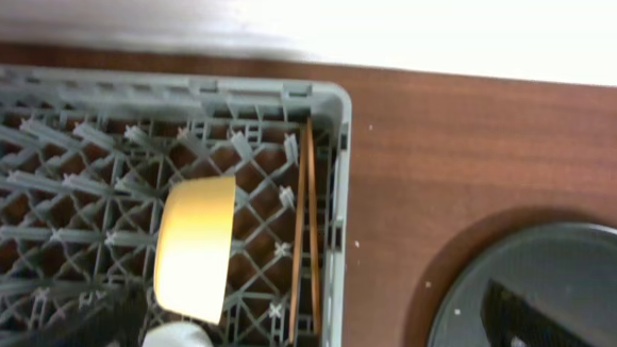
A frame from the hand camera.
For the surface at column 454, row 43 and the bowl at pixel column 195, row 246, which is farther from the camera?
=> surface at column 454, row 43
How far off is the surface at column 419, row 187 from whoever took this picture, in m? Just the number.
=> 0.425
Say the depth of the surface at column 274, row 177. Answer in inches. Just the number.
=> 16.2
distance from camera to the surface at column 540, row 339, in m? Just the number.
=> 0.070
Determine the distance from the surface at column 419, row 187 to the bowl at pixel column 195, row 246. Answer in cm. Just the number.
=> 28.6
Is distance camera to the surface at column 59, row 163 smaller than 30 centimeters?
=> no
